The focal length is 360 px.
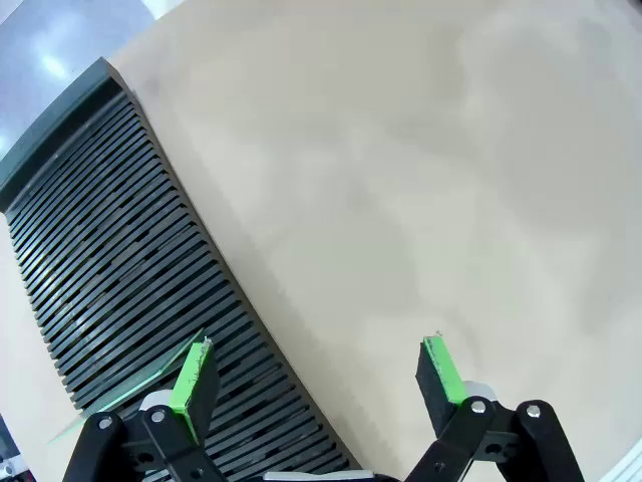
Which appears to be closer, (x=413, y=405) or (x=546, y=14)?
(x=413, y=405)

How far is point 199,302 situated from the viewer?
9.17 inches

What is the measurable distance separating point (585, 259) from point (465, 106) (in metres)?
0.152

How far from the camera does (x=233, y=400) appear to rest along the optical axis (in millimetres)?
221

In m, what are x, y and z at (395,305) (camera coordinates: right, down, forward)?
(0.050, 0.040, 0.239)

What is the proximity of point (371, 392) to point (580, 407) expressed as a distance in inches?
6.79

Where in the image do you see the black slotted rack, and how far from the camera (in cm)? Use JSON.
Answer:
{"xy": [101, 251], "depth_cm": 24.1}

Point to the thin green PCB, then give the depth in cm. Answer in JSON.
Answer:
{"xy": [136, 384], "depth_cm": 22.4}

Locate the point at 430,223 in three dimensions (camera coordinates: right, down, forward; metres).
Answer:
(0.076, -0.016, 0.244)

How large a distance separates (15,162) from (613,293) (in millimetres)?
527

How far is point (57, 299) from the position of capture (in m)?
0.241

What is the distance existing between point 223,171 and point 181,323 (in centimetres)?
11.5

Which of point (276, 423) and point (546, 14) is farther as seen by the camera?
point (546, 14)

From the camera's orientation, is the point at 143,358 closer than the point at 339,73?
Yes

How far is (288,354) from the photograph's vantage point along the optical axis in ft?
0.789

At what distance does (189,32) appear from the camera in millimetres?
285

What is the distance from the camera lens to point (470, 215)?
0.794 ft

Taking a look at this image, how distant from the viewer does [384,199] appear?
249 millimetres

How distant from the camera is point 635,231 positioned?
226mm

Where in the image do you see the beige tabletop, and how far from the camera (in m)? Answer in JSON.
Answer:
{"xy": [400, 181], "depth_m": 0.249}
